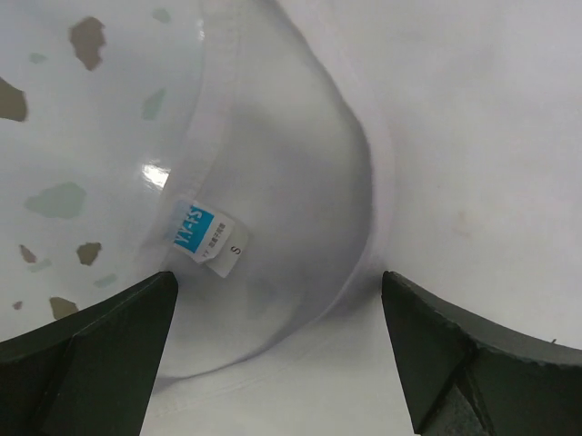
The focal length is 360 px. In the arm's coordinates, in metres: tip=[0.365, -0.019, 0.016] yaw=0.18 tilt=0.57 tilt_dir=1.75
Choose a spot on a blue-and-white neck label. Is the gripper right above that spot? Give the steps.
Blue-and-white neck label: pixel (207, 234)
Where the gripper would land: (277, 275)
Error right in the picture ~ -0.029 m
Error up in the picture ~ 0.019 m
Picture right, in the arm's axes = (cos(yaw), sin(yaw)) = (cos(0.18), sin(0.18)) = (0.984, 0.179)
Picture up, in the arm's axes = (-sin(yaw), cos(yaw)) = (-0.179, 0.984)
Move = error right * picture right + error up * picture up = -0.029 * (0.984, 0.179) + 0.019 * (-0.179, 0.984) = (-0.032, 0.014) m
New position = tip + move = (0.365, -0.019) + (-0.032, 0.014) = (0.333, -0.005) m
Length of the move = sqrt((-0.032)**2 + 0.014**2) = 0.035 m
Lined up (within 0.02 m)? 0.035 >= 0.02, so no
